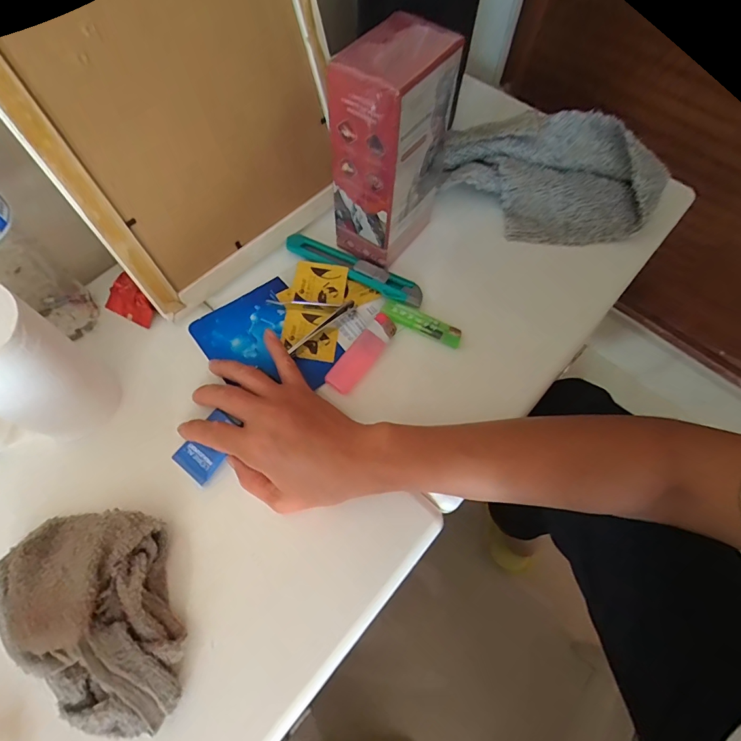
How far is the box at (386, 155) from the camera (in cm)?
36.2
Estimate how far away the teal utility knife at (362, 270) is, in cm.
41.3
